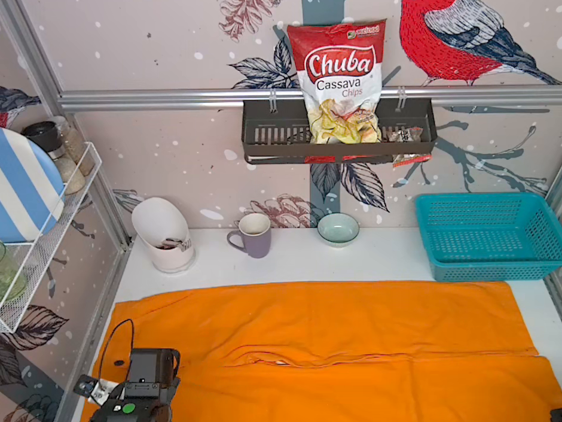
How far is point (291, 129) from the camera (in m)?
0.96
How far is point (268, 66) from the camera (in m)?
0.93
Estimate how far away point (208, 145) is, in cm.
107.4
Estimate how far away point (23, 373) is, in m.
0.87
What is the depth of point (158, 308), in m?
1.08
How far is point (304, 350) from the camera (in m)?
0.99
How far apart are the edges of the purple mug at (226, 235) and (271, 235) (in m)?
0.12
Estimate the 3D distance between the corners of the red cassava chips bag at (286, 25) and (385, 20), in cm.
18.2
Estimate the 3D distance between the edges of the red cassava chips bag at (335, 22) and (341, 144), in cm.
21.8
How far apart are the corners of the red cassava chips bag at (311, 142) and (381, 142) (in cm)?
14.4
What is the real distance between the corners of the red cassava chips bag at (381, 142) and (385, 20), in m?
0.22
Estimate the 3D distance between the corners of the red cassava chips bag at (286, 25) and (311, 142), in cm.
21.4
